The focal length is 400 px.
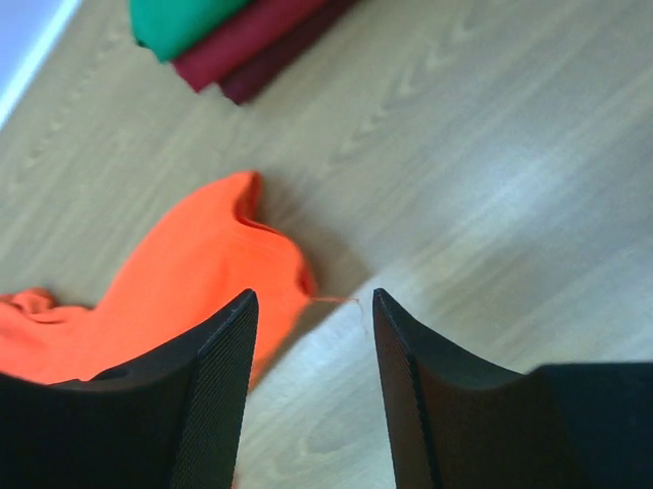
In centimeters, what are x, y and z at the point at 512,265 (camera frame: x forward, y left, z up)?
(23.4, -10.8, -1.1)

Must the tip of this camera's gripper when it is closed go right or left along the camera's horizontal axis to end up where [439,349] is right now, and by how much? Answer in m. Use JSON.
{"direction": "right", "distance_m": 0.031}

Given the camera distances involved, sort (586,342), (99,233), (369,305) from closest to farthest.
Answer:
(586,342) → (369,305) → (99,233)

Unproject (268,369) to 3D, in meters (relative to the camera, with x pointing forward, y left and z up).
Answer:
(0.299, 0.045, -0.092)

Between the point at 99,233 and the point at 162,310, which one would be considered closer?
the point at 162,310

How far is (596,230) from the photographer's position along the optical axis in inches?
8.55

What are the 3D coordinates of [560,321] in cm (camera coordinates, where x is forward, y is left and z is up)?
(22.4, -13.1, -4.2)

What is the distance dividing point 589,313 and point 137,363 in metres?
0.229

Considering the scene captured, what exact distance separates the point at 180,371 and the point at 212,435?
0.97 inches

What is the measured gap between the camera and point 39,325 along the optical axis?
373 millimetres

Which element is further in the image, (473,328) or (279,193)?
(279,193)

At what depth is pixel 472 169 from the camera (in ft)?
0.792

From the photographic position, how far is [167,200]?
0.335m

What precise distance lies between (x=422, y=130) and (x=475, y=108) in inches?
1.32

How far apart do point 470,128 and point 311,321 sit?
0.164 m

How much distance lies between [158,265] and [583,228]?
0.299m

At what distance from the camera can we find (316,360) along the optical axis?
0.284 meters

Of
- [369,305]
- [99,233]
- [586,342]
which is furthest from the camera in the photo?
[99,233]

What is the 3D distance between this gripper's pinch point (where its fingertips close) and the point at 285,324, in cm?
12.9

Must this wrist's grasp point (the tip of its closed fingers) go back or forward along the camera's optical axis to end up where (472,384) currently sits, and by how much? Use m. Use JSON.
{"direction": "back", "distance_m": 0.084}

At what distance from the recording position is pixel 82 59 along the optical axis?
1.227 feet

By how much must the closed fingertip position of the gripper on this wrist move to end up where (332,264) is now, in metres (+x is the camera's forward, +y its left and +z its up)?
(0.129, -0.008, 0.007)

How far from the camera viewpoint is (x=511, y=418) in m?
0.043

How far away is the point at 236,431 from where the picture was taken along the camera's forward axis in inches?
4.52

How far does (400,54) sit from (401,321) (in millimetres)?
208

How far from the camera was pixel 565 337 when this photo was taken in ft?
0.734
